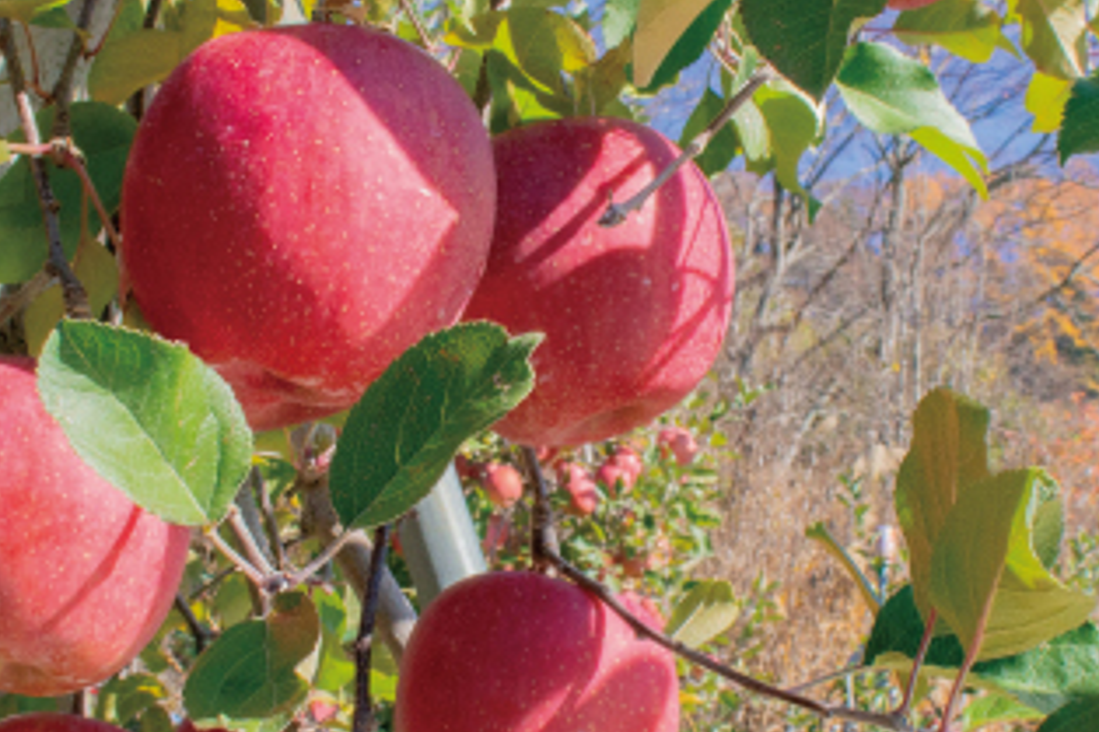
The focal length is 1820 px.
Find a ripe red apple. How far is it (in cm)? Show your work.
Pixel: (306, 211)
Endpoints: (229, 383), (386, 36)
Apparent span = sqrt((386 - 229)**2 + (383 - 36)**2) = 381 px
Actual span ~ 9.5 cm
Depth = focal length * actual span / apparent span = 1820 * 9.5 / 381 = 45.4 cm
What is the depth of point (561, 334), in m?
0.534
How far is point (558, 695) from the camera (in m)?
0.582
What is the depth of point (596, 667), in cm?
59.6
